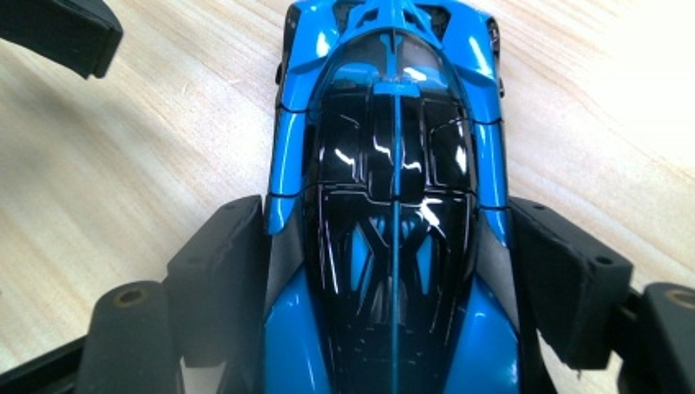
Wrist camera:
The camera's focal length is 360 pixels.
camera to the surface at x=18, y=250 distance pls
Measure in millimetres.
114 mm.
How far does the camera sit from the car at x=394, y=123, in millimetres?
74 mm.
Depth to the surface at x=31, y=138, please. Measure in millimetres.
128 mm.
How much depth separates the surface at x=97, y=38 from the surface at x=546, y=158, in millimetres?
25 mm.
